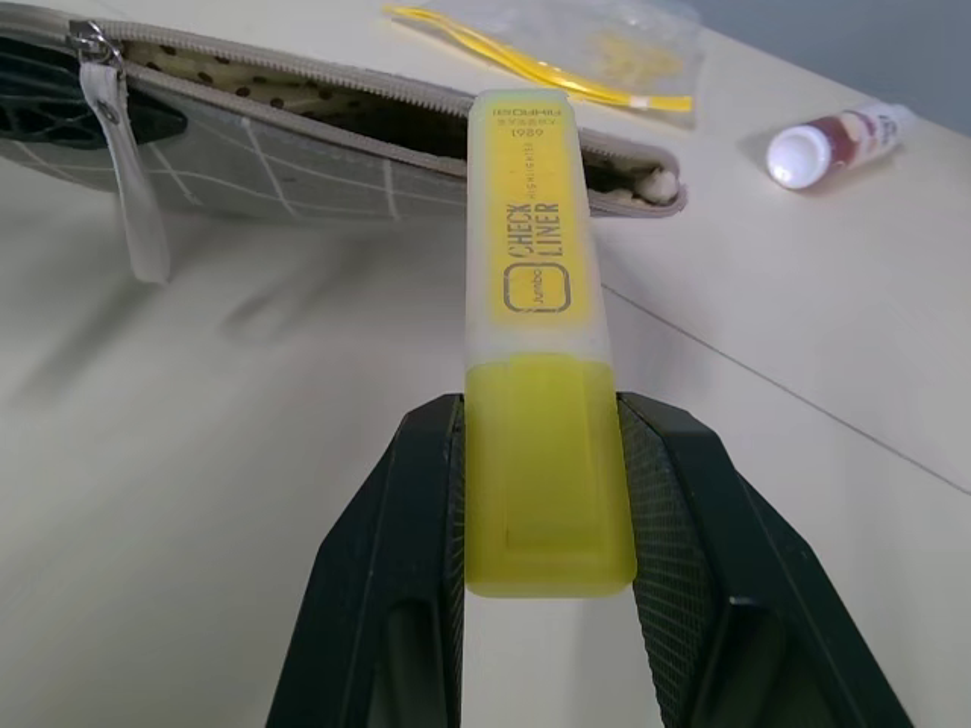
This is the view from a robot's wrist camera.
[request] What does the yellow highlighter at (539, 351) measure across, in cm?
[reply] 2.4 cm
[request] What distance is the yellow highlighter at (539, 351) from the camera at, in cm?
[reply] 10.1 cm
